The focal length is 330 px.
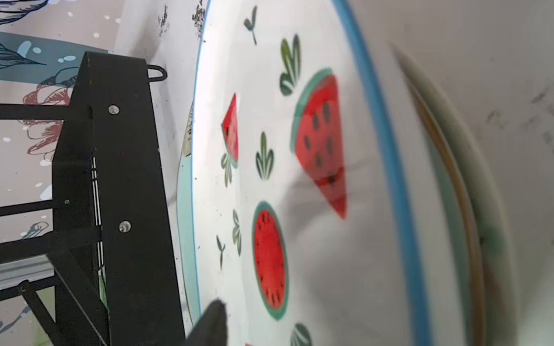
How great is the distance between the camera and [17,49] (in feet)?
1.63

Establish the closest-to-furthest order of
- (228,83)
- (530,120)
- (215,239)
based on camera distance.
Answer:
(530,120), (228,83), (215,239)

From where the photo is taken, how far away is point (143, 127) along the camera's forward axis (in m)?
0.31

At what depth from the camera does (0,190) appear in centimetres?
70.6

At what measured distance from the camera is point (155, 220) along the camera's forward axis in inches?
11.41

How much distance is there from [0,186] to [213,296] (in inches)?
26.19

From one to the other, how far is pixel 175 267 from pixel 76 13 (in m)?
0.41

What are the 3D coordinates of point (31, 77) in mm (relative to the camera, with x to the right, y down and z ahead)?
(-385, -144, 541)

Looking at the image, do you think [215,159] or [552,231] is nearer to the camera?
[552,231]

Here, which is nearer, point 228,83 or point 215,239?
point 228,83

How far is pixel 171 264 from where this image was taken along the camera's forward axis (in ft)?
0.94

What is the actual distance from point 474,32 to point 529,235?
6.6cm

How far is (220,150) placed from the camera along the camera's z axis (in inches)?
8.81

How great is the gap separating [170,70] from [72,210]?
28.5cm

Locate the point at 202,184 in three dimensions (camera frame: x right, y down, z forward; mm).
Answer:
(-52, 6, 243)

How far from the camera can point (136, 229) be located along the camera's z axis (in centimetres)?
27.9

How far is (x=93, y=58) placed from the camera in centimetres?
30.0

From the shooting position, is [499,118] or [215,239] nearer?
[499,118]

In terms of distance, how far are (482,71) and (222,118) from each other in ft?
0.51

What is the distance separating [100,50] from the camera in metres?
0.54

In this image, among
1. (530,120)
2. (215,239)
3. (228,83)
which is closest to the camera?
(530,120)

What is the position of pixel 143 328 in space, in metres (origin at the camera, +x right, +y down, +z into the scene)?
(-0.094, 0.102, 0.263)

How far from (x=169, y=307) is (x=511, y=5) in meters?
0.28
